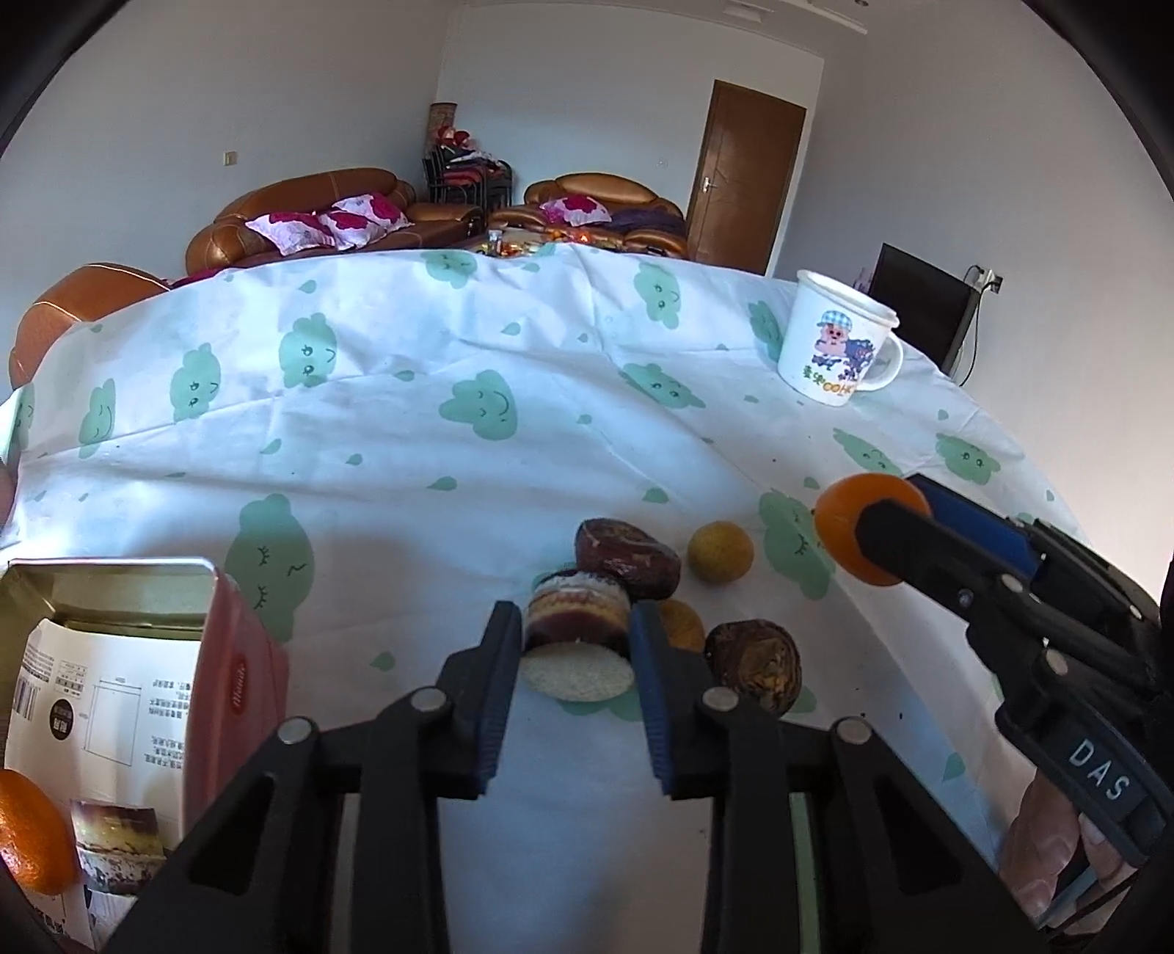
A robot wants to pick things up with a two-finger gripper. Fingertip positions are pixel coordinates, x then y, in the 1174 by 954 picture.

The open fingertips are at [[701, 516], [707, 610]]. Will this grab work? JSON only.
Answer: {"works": true}

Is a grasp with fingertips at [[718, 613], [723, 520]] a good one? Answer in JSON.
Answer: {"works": true}

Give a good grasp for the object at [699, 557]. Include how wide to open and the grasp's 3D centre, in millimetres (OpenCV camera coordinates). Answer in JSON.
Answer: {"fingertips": [[638, 525], [790, 600]], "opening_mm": 74, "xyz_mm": [59, 26, 182]}

